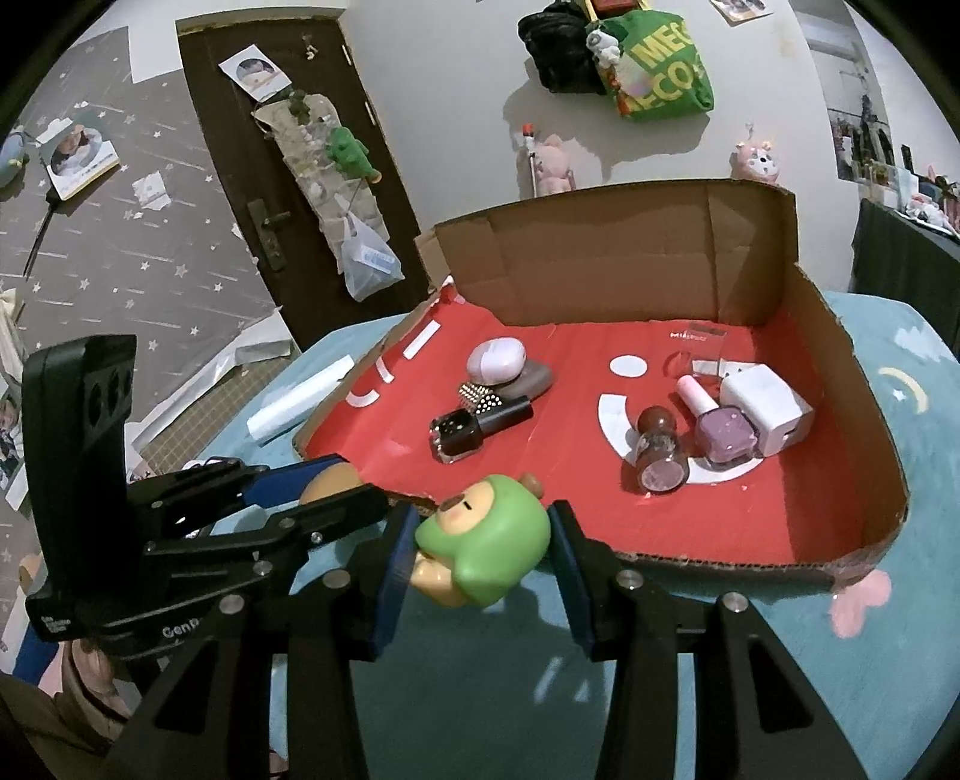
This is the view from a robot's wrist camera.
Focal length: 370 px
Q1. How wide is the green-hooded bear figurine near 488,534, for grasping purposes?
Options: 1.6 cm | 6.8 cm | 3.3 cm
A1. 3.3 cm

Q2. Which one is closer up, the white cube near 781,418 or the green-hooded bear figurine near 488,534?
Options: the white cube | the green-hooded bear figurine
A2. the green-hooded bear figurine

